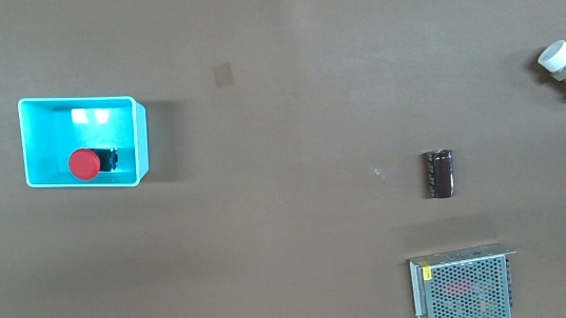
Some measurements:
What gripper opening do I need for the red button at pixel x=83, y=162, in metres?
about 0.037 metres
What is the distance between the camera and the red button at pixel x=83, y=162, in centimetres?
about 49.4 centimetres
